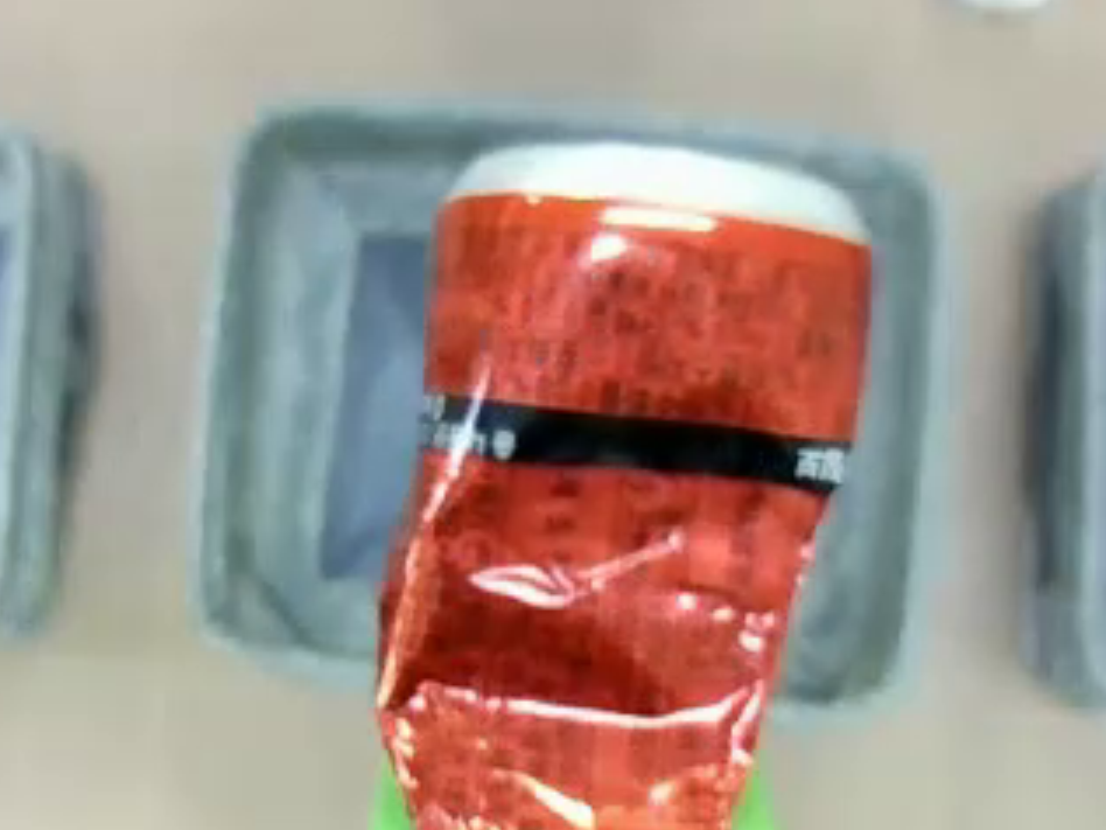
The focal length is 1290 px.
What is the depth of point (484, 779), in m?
0.133
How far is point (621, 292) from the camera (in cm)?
12.7
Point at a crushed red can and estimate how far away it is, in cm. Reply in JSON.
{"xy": [645, 337], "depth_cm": 12.8}
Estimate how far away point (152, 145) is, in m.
0.581
